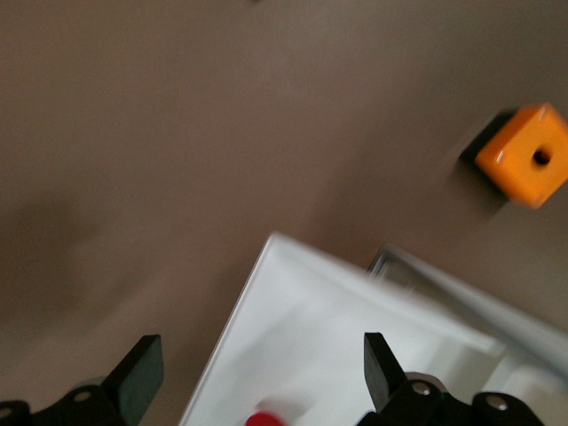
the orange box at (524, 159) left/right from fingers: right by 26 centimeters
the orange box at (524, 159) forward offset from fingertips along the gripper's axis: 20 centimeters
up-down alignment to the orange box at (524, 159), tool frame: up by 9 centimeters
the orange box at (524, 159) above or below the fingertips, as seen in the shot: above
